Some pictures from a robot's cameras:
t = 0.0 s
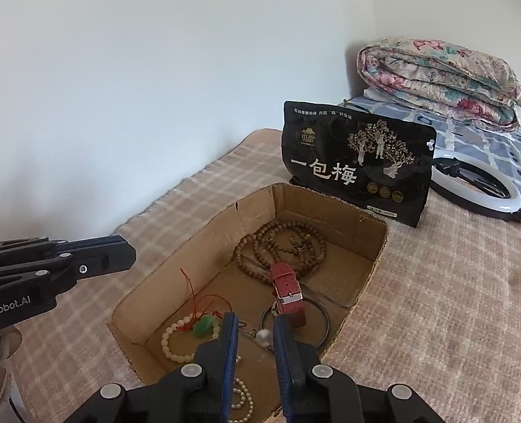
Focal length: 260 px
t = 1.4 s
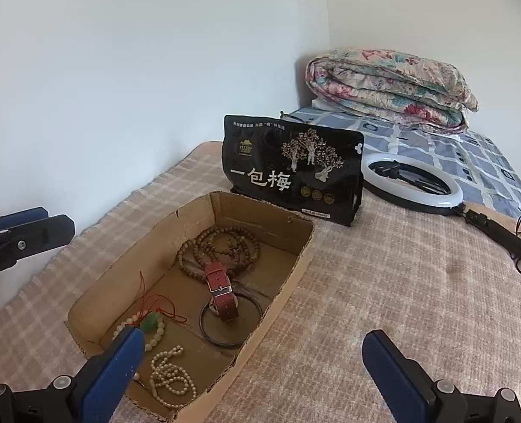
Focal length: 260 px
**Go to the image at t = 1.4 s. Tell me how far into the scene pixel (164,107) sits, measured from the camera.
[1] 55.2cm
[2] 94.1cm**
[1] 55.2cm

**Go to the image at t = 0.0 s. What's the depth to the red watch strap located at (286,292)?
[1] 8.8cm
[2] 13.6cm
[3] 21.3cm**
[3] 21.3cm

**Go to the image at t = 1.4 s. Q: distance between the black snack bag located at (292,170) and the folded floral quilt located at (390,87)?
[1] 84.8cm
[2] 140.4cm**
[1] 84.8cm

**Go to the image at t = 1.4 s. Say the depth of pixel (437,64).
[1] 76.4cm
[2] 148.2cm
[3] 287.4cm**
[1] 76.4cm

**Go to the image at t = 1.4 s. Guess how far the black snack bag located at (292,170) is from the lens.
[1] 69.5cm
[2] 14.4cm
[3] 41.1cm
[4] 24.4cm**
[3] 41.1cm

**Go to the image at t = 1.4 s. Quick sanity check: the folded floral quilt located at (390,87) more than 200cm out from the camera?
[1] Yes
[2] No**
[2] No

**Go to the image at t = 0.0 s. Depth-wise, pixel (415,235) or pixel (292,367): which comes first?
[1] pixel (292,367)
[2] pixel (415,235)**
[1] pixel (292,367)

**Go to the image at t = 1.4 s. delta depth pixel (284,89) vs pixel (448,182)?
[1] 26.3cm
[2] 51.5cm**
[2] 51.5cm

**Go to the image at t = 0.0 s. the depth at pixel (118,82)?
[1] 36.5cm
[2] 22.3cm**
[1] 36.5cm

